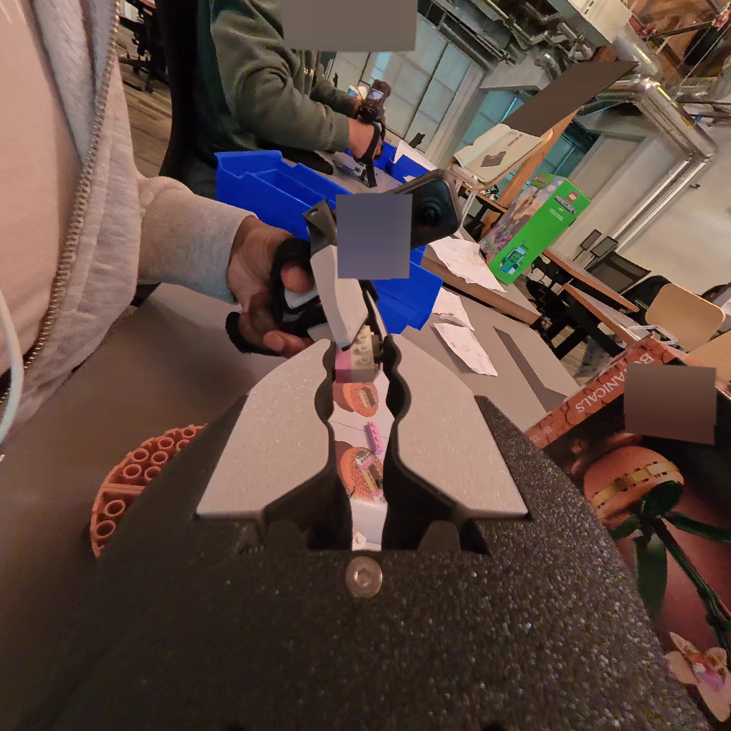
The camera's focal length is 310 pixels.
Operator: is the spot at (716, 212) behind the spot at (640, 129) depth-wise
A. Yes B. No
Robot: B
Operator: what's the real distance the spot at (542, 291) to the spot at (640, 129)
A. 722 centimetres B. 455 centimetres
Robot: B
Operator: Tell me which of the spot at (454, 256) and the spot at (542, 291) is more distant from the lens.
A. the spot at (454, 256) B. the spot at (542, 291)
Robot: B
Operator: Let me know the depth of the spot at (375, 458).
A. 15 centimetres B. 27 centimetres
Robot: B
